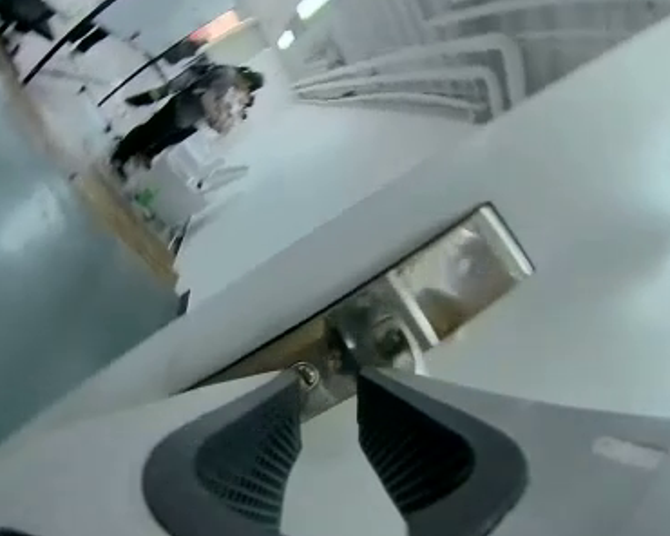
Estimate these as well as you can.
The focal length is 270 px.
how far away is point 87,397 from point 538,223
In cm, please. about 38.7 cm
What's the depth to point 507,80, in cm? about 120.5 cm
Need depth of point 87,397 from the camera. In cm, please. about 17.7 cm
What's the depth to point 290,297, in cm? about 16.9 cm
